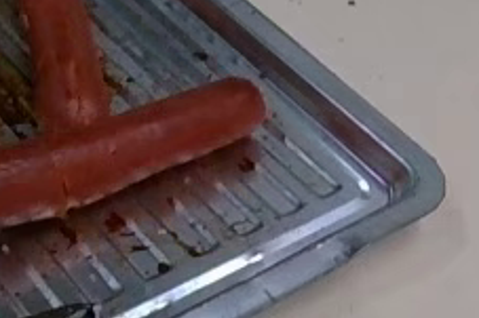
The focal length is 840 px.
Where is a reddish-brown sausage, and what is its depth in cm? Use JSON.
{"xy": [28, 180], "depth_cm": 17.8}
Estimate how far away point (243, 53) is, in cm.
25.7
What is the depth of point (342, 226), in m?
0.216
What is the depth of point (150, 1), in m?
0.270
